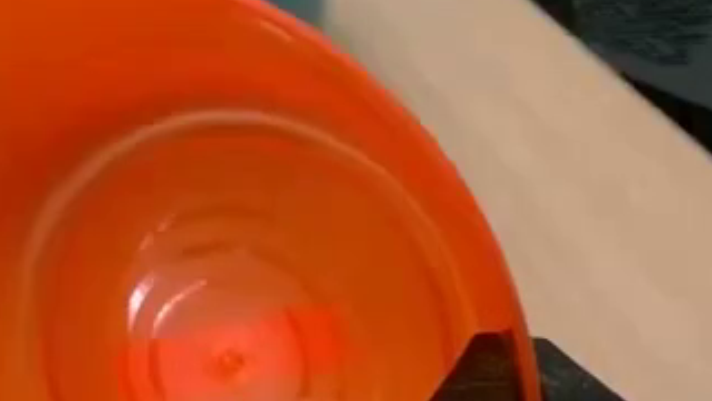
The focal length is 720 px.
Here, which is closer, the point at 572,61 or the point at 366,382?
the point at 366,382

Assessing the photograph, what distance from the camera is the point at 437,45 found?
0.26m

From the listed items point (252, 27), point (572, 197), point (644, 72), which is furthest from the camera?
point (644, 72)

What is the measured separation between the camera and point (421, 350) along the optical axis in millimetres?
141

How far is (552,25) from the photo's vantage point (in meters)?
0.25

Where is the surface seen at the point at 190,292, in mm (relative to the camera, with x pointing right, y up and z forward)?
(-35, -20, 160)

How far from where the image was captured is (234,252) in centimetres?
15.8

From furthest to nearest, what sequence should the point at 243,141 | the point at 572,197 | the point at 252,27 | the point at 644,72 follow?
the point at 644,72
the point at 572,197
the point at 243,141
the point at 252,27

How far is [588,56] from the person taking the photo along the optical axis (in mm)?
243

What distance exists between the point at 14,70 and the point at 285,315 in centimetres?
6.8

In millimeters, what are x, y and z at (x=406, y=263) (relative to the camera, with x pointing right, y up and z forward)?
(10, -13, 141)

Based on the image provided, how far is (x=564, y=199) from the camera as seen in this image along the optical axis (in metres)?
0.22

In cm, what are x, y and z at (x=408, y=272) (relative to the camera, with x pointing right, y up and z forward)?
(1.1, -1.4, 14.1)

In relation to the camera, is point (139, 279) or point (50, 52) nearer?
point (50, 52)

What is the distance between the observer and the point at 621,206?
0.700 feet

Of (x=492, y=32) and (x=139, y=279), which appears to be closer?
(x=139, y=279)

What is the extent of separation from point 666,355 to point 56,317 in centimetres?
15.2

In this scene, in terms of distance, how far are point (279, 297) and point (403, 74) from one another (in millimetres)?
122

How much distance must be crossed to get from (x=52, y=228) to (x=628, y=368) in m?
0.15

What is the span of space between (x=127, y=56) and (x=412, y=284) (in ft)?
0.22

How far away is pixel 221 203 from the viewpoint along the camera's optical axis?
15.5cm

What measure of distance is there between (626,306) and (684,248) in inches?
1.01

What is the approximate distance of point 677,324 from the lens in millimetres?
192
